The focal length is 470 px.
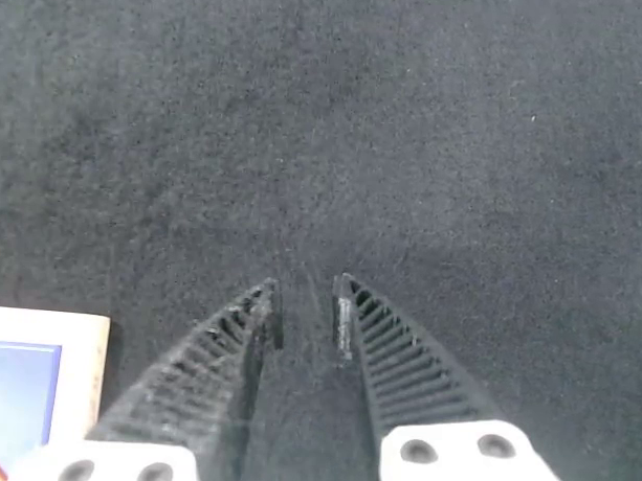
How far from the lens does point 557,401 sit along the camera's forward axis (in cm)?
16.0

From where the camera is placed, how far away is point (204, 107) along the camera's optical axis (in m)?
0.165

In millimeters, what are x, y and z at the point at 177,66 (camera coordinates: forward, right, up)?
(167, -50, 61)

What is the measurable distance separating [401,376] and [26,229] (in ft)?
0.438

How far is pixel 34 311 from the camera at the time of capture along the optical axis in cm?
15.0

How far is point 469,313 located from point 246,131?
3.88 inches

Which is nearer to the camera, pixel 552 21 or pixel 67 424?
pixel 67 424

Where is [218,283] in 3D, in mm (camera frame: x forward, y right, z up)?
(158, -34, -14)

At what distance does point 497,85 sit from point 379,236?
0.231ft

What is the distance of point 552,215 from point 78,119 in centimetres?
16.7

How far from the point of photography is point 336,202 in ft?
0.535

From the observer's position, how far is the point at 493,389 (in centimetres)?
15.8

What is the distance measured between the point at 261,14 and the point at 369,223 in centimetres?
8.5

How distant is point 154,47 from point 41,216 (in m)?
0.070

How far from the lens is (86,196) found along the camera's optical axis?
160 mm

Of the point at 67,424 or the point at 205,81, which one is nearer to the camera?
the point at 67,424

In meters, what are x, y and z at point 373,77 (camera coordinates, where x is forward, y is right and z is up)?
(0.169, 0.019, 0.058)

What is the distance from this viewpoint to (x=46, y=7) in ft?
0.549

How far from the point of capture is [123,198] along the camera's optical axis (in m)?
0.161

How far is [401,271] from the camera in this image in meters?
0.161

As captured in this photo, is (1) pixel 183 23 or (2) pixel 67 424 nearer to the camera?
(2) pixel 67 424
